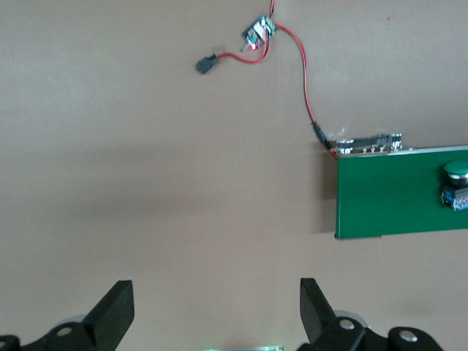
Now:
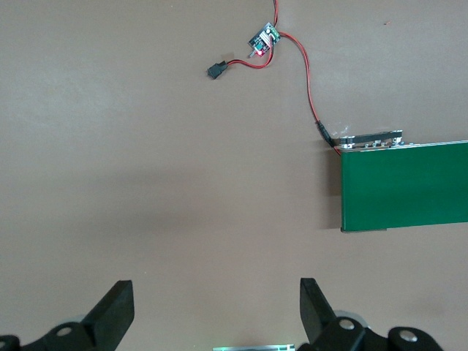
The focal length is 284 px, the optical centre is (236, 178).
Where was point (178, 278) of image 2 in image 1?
[165, 282]
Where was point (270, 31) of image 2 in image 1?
[265, 23]
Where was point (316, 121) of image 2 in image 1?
[312, 122]
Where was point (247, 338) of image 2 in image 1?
[236, 340]
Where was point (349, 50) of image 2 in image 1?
[350, 46]
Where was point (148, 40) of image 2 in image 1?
[130, 29]
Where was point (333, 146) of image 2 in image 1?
[328, 149]
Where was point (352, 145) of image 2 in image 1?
[349, 149]
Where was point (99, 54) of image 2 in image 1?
[75, 43]
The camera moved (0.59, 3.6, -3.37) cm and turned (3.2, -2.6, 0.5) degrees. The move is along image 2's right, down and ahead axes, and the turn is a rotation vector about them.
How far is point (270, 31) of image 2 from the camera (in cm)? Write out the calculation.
Match in image 1: (265, 23)
Lens distortion: small
With the camera's turn undone = (265, 23) rotated by (-3.2, 2.6, -0.5) degrees = (276, 42)
Parallax in y = 42 − 31 = 11 px
Pixels from centre = 42 − 178 = -136 px
Depth = (focal length × move down − pixels from centre × move ahead) ÷ parallax = (284 × 3.6 − (-136) × (-3.37)) ÷ 11 = (1022.4 − 458.32) ÷ 11 = 564.08 ÷ 11 = 51.3 cm
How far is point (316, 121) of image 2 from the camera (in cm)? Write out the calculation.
Match in image 1: (312, 122)
Lens distortion: small
With the camera's turn undone = (312, 122) rotated by (-3.2, 2.6, -0.5) degrees = (325, 137)
Parallax in y = 137 − 121 = 16 px
Pixels from centre = 137 − 178 = -41 px
Depth = (focal length × move down − pixels from centre × move ahead) ÷ parallax = (284 × 3.6 − (-41) × (-3.37)) ÷ 16 = (1022.4 − 138.17) ÷ 16 = 884.23 ÷ 16 = 55.3 cm
